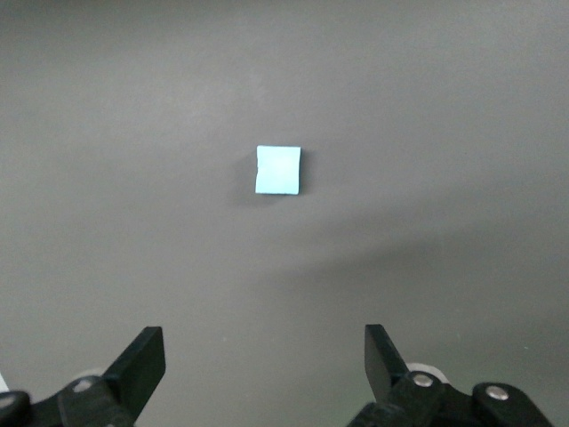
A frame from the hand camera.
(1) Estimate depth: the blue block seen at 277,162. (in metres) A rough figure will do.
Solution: Its depth is about 0.46m.
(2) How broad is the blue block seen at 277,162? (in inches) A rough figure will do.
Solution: 2in wide.
